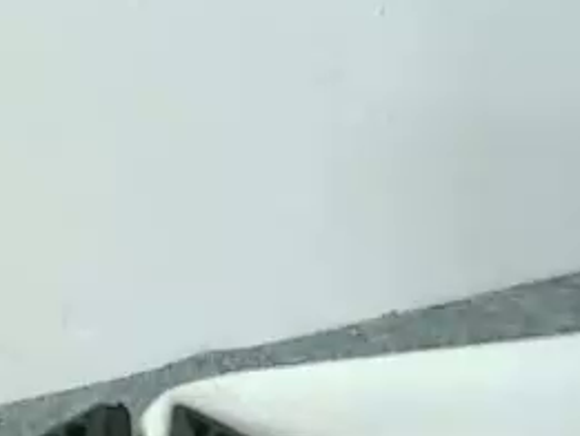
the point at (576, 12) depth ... 45.9 centimeters.
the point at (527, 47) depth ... 46.7 centimeters.
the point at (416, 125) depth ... 48.7 centimeters.
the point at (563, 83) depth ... 48.1 centimeters.
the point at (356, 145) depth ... 49.0 centimeters.
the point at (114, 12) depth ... 43.2 centimeters.
